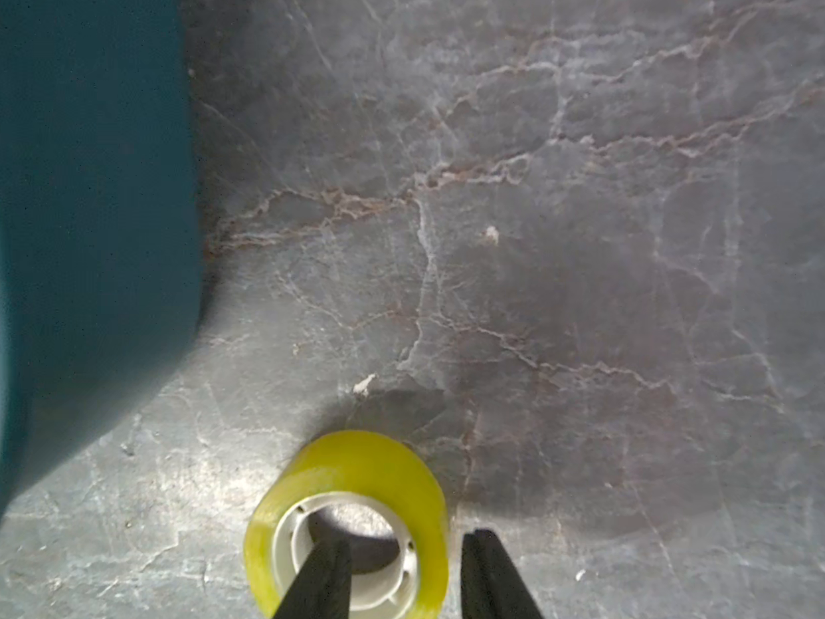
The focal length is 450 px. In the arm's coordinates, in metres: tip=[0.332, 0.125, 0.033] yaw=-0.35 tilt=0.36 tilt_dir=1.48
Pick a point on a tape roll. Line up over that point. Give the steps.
Tape roll: pixel (356, 467)
Going straight down, the gripper lands at: (411, 554)
Error right in the image ≈ -0.013 m
Error up in the image ≈ 0.019 m
Image right, in the arm's axes = (cos(yaw), sin(yaw)) = (cos(-0.35), sin(-0.35)) = (0.939, -0.343)
Image up, in the arm's axes = (-sin(yaw), cos(yaw)) = (0.343, 0.939)
Move = error right · image right + error up · image up = -0.013 · (0.939, -0.343) + 0.019 · (0.343, 0.939) = (-0.006, 0.022) m
Target = tip + move = (0.332, 0.125) + (-0.006, 0.022) = (0.326, 0.147) m
Length of the move = √((-0.006)² + 0.022²) = 0.023 m
Already lined up (within 0.02 m)? 0.023 ≥ 0.02, so no
